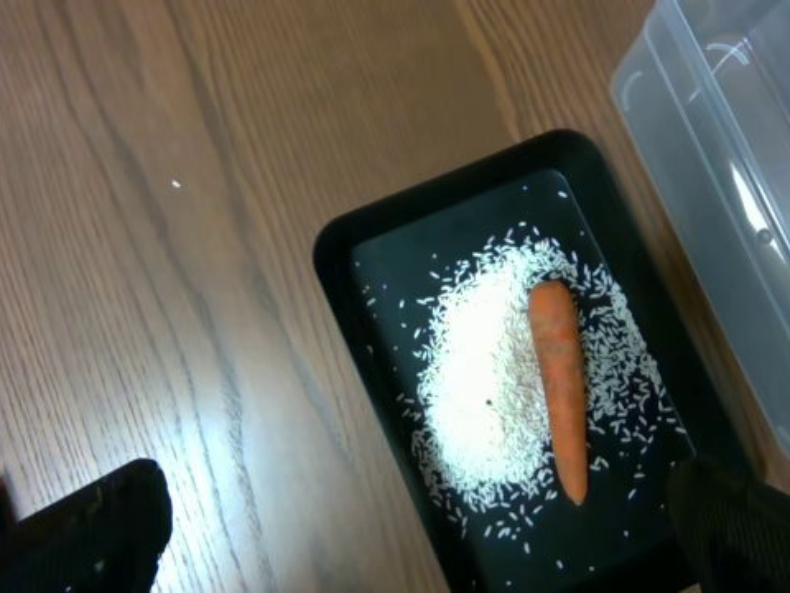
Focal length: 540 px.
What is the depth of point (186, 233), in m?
0.350
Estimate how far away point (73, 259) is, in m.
0.345
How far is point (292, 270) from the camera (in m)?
0.349
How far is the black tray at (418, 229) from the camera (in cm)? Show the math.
Actual size ≈ 20.1 cm
Edge pixels: (394, 452), (684, 329)
Size in the image = sqrt((684 - 394)^2 + (452 - 329)^2) = 315 px
Distance from the camera = focal length * actual size / size in the image = 540 * 20.1 / 315 = 34.5 cm
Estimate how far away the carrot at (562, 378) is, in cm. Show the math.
Actual size ≈ 13.6 cm
Edge pixels: (547, 283), (583, 499)
Size in the image = sqrt((583 - 547)^2 + (499 - 283)^2) = 219 px
Distance from the camera = focal length * actual size / size in the image = 540 * 13.6 / 219 = 33.5 cm
